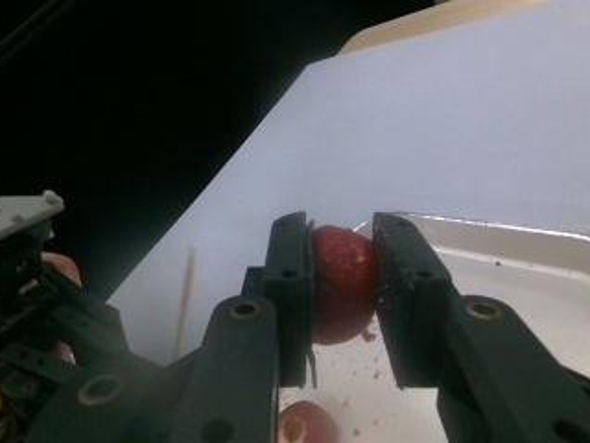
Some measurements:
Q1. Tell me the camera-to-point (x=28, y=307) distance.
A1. 20.6 cm

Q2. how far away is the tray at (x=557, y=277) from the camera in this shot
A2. 16.9 cm

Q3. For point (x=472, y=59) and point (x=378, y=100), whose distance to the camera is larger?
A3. point (x=378, y=100)

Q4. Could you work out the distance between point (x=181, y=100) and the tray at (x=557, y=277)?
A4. 98.9 cm

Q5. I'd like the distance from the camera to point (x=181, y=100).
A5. 101.3 cm

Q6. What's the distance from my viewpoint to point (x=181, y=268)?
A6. 42.1 cm

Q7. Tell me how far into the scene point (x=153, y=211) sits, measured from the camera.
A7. 106.4 cm

